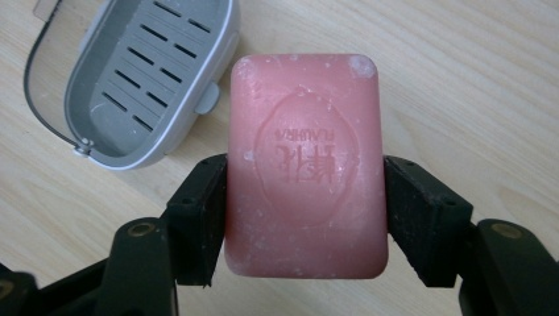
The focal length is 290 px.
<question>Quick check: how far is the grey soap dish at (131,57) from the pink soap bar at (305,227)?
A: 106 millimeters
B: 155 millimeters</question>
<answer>B</answer>
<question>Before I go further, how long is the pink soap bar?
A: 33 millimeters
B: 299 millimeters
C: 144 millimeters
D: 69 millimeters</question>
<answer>D</answer>
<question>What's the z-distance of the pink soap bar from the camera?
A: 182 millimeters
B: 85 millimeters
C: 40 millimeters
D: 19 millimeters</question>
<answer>B</answer>
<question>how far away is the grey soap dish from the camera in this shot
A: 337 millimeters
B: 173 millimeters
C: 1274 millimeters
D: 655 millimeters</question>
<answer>B</answer>
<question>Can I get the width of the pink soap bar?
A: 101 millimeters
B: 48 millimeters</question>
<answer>B</answer>
